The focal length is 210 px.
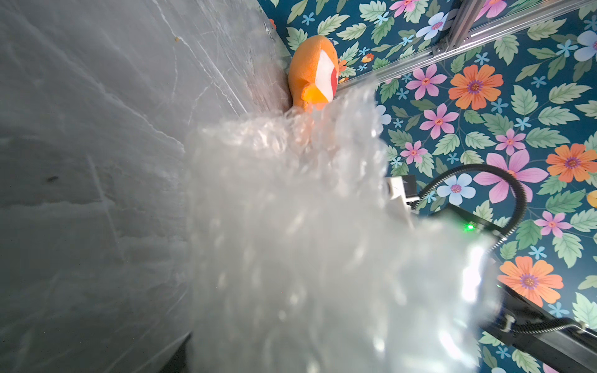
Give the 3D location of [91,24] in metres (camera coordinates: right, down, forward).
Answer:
(-0.103, -0.080, 0.108)

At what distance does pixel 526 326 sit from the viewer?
0.263 metres

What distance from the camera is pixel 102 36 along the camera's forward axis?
113 millimetres

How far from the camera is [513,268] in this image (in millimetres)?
566

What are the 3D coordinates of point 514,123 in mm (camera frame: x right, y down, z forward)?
(598, -161, 551)

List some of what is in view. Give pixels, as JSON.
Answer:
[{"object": "black ribbed hose", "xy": [523, 207]}]

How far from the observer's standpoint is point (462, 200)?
0.603 metres

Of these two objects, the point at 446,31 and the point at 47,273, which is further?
the point at 446,31

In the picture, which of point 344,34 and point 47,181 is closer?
point 47,181

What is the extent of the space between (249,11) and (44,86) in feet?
0.979

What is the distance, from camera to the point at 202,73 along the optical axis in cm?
18.2

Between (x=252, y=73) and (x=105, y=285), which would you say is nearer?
(x=105, y=285)

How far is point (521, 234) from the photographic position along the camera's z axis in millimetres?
556

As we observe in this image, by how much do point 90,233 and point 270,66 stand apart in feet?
1.065

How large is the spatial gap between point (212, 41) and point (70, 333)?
224 millimetres

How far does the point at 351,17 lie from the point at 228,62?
1.203 feet

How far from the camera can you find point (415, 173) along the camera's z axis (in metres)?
0.642

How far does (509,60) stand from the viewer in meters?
0.552
